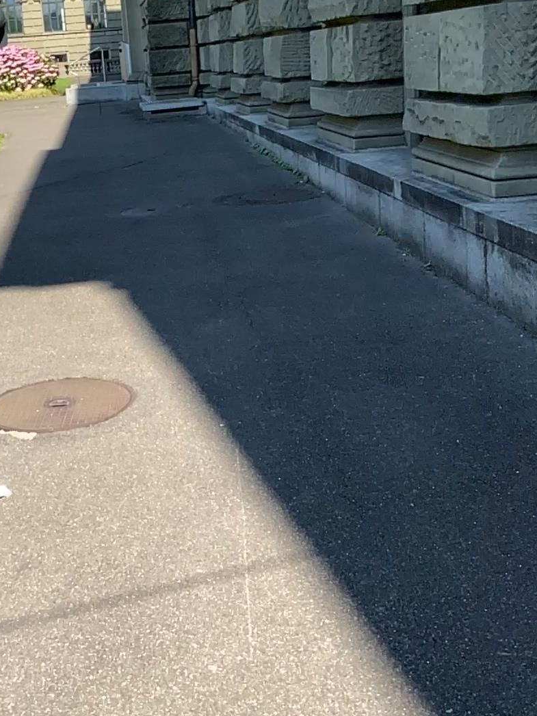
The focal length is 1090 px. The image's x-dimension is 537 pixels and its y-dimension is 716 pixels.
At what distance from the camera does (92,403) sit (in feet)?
15.3

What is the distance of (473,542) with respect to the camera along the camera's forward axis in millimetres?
3214

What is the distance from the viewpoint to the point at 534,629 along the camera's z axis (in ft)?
9.02

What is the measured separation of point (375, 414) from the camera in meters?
4.27

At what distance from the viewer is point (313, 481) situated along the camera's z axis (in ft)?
12.3

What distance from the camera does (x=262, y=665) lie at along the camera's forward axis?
2.71 m

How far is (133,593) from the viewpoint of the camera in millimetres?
3091

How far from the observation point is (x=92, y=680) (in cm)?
268

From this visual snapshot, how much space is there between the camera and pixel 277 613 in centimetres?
294
